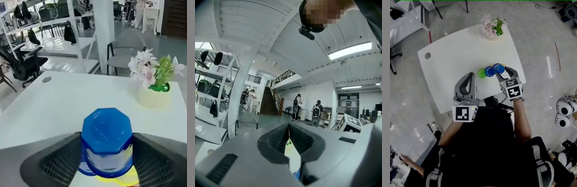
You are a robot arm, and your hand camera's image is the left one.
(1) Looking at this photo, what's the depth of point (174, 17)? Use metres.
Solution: 2.353 m.
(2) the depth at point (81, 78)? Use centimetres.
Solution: 57.7 cm.
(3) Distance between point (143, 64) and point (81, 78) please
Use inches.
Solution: 13.5 in.
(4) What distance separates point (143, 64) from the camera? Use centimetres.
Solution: 32.1 cm.
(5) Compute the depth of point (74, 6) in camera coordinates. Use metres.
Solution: 1.079 m.
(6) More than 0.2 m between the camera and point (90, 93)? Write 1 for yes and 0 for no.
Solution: 1
